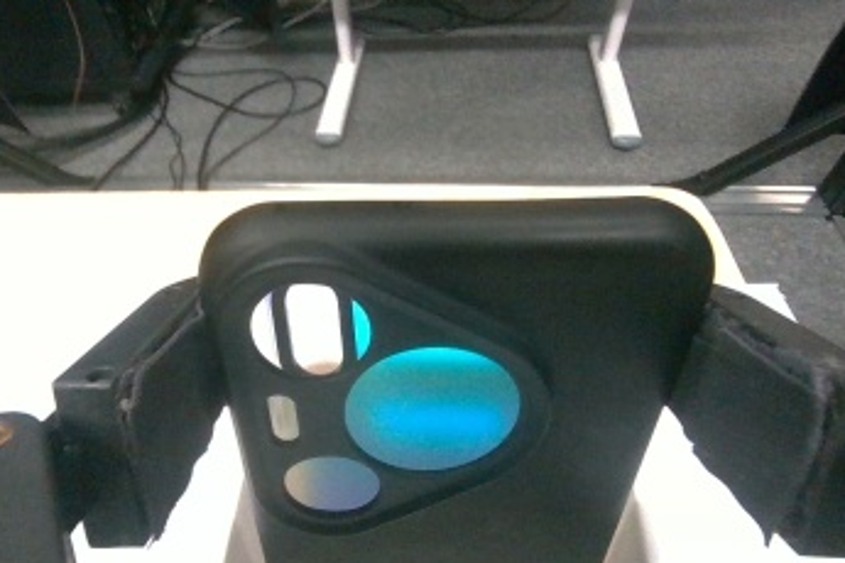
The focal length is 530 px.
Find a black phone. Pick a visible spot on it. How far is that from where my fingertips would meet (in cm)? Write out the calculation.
Where the fingertips would meet: at (430, 306), depth ≈ 11.2 cm
Black phone: at (446, 400), depth ≈ 8.6 cm
Forward = object depth - fingertip depth = 8.6 - 11.2 = -2.6 cm
Right of the fingertips ≈ 0.1 cm
Down from the fingertips ≈ 1.4 cm
Distance = √(forward² + right² + down²) = √((-2.6)² + 0.1² + 1.4²) = 3.0 cm
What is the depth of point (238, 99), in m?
1.552
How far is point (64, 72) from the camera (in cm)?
131.0
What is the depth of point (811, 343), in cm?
7.0
